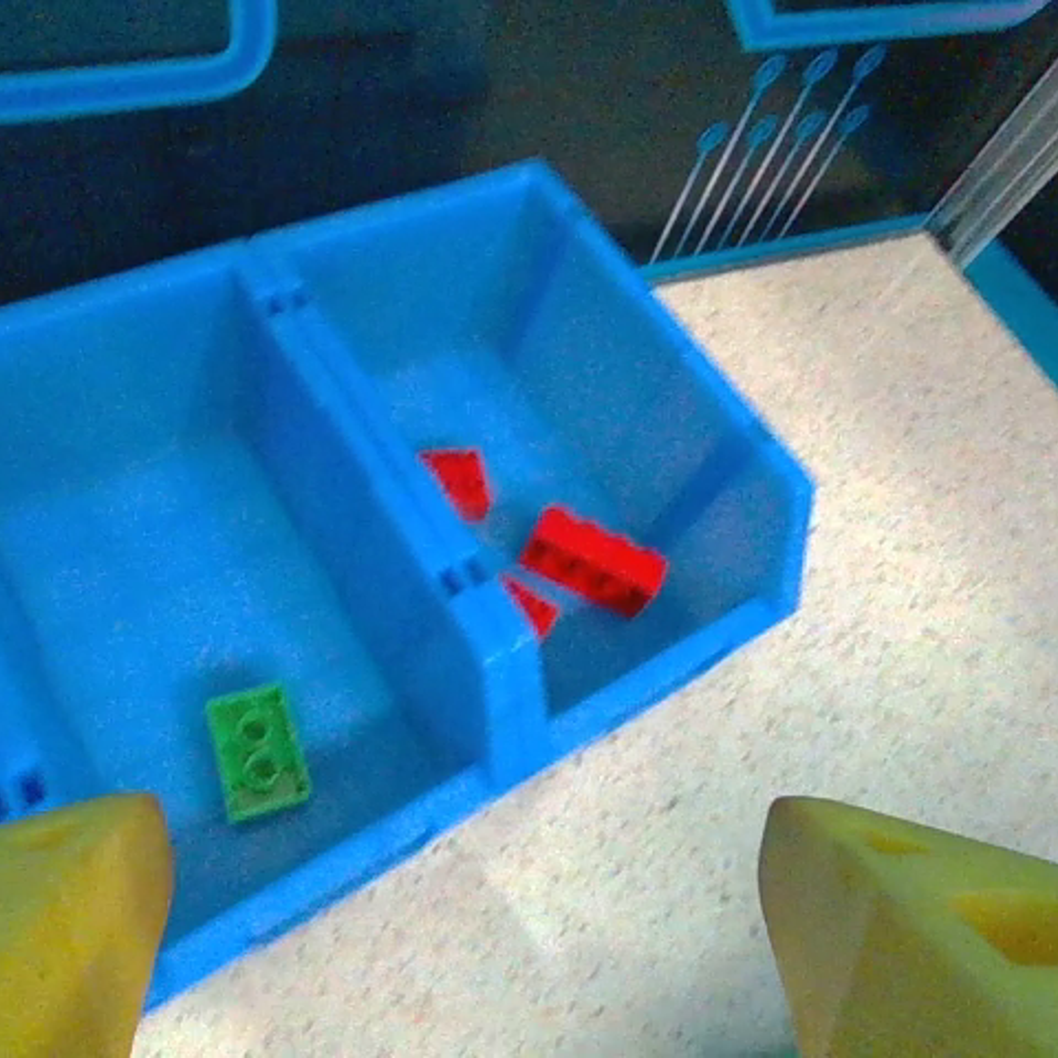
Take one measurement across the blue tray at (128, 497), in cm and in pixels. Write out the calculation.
True size ≈ 24.8 cm
Edges: (158, 266), (335, 898)
Size in pixels = √((335 − 158)² + (898 − 266)²) = 656 px
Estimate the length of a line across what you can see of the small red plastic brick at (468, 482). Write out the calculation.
True size ≈ 3.6 cm
Edges: (447, 451), (488, 511)
Size in pixels = √((488 − 447)² + (511 − 451)²) = 73 px
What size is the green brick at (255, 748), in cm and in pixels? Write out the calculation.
True size ≈ 4.8 cm
Edges: (242, 694), (271, 809)
Size in pixels = √((271 − 242)² + (809 − 694)²) = 119 px
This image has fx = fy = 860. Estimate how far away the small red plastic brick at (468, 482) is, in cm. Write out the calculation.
Depth = focal length × true size ÷ size in pixels = 860 × 3.6 ÷ 73 = 42.4 cm
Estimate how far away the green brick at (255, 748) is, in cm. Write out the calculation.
Depth = focal length × true size ÷ size in pixels = 860 × 4.8 ÷ 119 = 34.7 cm
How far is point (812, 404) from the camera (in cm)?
52.4
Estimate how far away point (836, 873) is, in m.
0.076
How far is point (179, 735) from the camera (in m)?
0.360
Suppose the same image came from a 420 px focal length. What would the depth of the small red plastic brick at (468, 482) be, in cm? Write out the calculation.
Depth = focal length × true size ÷ size in pixels = 420 × 3.6 ÷ 73 = 20.7 cm
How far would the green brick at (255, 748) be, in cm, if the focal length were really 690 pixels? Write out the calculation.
Depth = focal length × true size ÷ size in pixels = 690 × 4.8 ÷ 119 = 27.8 cm
